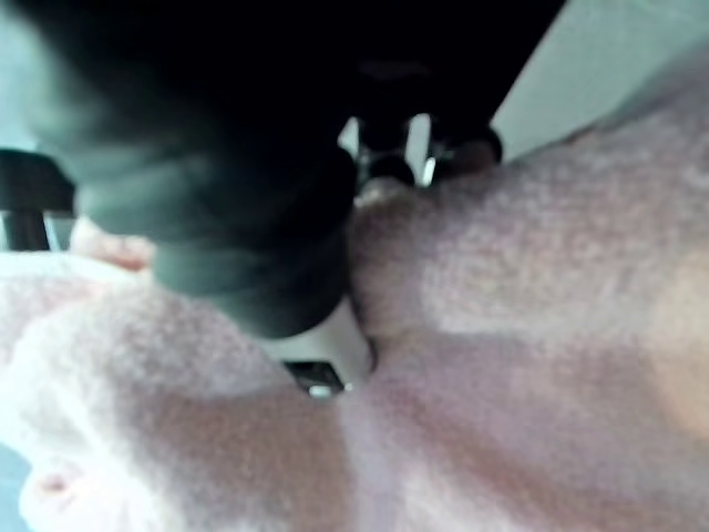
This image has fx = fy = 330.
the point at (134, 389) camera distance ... 12.8cm
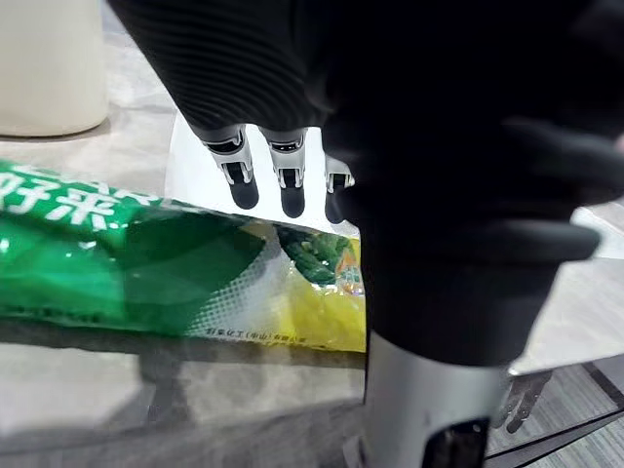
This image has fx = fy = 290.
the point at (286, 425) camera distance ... 9.6cm
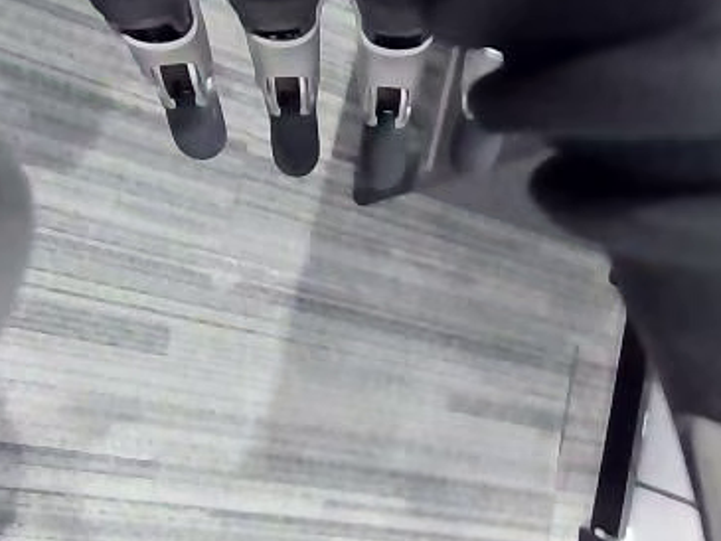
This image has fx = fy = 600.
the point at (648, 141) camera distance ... 6.3cm
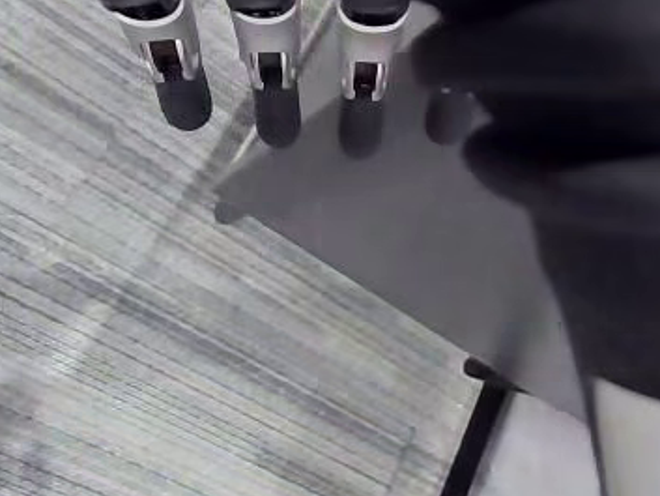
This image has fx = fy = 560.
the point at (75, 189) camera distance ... 54.8cm
